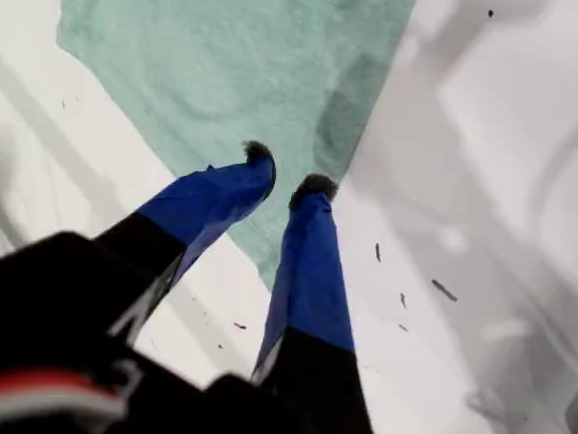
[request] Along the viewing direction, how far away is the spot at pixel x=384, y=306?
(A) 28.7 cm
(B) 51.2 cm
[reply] A
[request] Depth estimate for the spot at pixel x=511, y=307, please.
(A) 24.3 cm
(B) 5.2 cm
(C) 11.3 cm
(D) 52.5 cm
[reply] A
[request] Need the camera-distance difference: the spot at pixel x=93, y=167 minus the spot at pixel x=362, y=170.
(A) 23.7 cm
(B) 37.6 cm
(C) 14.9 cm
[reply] C
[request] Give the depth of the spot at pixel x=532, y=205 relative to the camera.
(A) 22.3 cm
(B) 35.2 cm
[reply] A
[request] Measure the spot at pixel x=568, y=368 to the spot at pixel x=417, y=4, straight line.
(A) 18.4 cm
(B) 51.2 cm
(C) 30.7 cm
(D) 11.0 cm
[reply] A
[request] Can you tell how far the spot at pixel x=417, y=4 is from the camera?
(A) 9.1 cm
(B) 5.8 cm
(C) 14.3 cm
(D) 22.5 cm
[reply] D
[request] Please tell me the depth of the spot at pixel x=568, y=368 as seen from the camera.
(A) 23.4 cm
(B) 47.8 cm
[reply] A
